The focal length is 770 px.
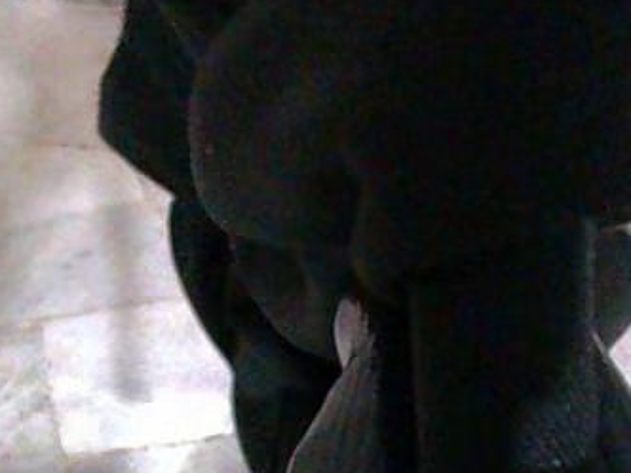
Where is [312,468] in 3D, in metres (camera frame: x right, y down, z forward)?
(0.000, 0.020, 0.066)

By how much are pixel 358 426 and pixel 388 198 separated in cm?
2.0

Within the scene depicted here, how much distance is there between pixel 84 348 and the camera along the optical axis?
0.84 meters

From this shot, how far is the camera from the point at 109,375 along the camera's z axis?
825 millimetres

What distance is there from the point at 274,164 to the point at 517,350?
0.105ft

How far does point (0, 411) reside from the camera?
32.56 inches

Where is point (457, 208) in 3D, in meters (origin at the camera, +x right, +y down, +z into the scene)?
(0.011, -0.002, 0.058)

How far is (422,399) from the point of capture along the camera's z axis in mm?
60

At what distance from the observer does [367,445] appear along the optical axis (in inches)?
2.48

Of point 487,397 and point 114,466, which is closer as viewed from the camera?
point 487,397

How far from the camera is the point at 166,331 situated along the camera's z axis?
0.84m

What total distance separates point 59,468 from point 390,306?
0.81 meters

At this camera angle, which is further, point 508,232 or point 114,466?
point 114,466

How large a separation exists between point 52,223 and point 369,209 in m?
0.90

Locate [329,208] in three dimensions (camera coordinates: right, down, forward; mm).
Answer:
(2, -3, 73)

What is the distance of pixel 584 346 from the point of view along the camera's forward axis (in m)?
0.06

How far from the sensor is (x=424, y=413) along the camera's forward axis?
0.06m

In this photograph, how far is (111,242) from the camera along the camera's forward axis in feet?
2.92

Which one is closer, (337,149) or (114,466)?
(337,149)
